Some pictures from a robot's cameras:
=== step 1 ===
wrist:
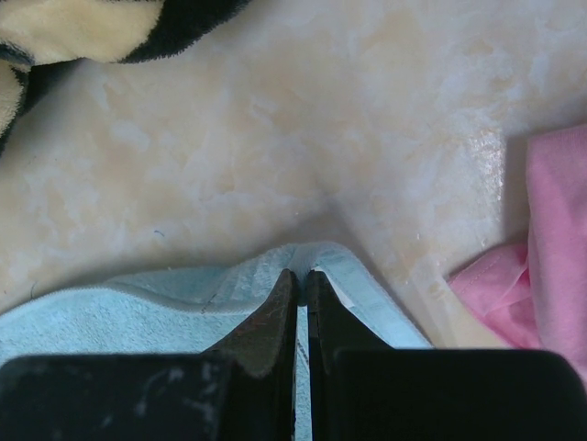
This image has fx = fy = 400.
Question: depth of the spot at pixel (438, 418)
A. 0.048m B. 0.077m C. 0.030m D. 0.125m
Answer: C.

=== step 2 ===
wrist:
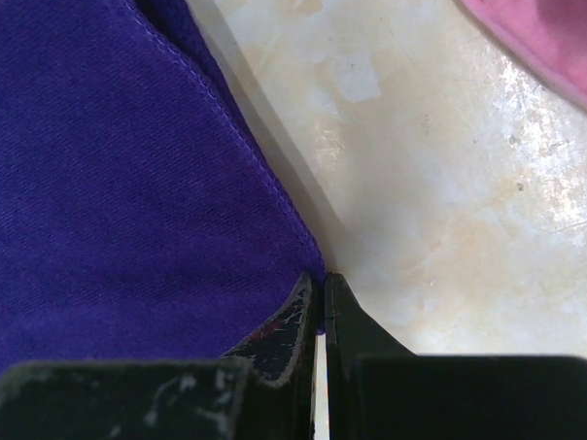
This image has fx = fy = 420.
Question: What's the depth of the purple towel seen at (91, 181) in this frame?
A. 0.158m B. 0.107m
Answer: A.

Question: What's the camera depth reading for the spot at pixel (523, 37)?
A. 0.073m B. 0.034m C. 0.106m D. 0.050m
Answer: C.

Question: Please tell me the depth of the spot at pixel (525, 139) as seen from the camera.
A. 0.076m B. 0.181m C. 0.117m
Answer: C.

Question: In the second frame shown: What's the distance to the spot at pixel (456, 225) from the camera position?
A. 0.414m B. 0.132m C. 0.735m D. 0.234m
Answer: B.

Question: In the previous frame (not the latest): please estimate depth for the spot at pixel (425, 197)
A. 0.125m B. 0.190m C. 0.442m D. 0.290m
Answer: B.

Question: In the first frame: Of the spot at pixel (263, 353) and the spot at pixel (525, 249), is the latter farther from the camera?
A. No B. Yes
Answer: B.

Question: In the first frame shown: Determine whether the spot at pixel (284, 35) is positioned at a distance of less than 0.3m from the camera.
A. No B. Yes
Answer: B.

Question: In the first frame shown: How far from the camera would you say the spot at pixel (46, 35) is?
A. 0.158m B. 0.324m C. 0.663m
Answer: A.

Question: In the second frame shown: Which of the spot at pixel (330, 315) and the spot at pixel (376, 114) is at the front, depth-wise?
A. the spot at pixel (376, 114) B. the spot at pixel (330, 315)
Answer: B.

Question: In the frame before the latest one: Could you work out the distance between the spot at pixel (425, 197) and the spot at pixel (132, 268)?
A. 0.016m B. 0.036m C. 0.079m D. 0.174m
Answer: D.

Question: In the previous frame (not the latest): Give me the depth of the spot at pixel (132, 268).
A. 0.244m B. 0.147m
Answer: A.

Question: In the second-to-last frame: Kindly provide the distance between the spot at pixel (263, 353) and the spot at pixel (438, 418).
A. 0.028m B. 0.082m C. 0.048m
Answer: C.

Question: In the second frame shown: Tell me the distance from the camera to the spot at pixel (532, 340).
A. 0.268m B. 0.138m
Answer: B.

